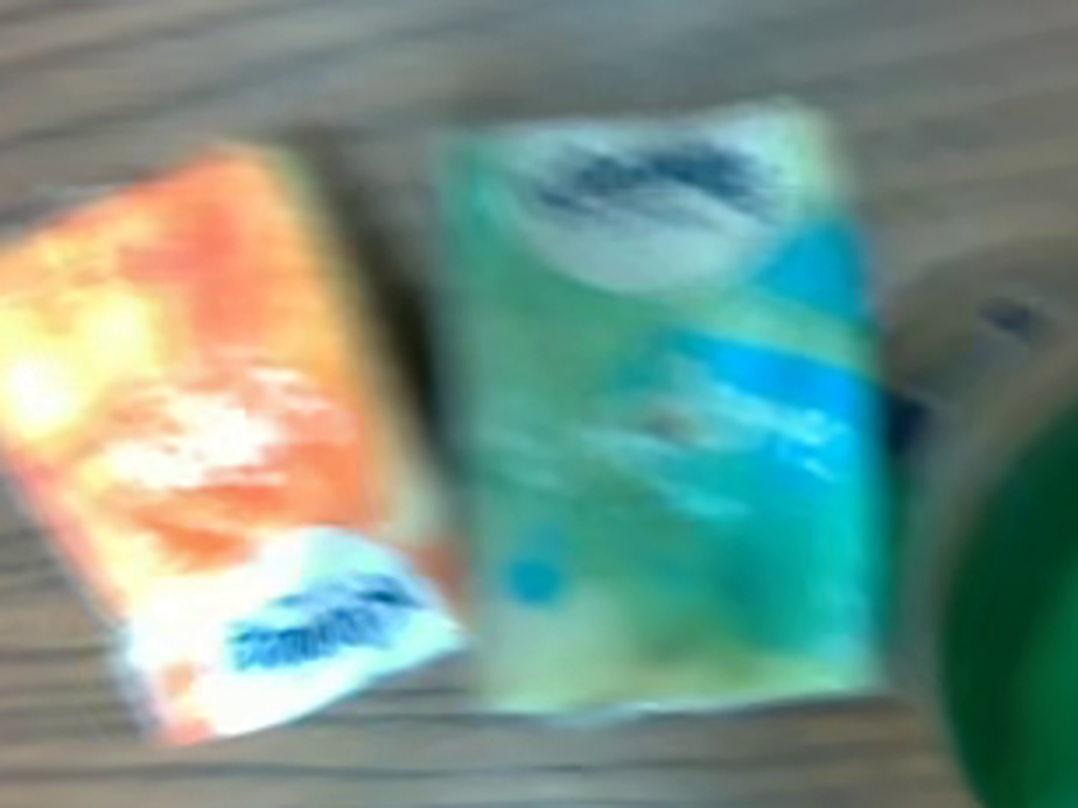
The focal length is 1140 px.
Question: If image x increased to the left instead, would the x of the orange snack packet near 155,351 minus the x of the teal packet near 663,337 be negative or positive?
[A] negative [B] positive
Answer: B

Question: If the orange snack packet near 155,351 is struck on the side facing away from the teal packet near 663,337, which way does it get knocked from the camera's view, left or right?
[A] right [B] left
Answer: A

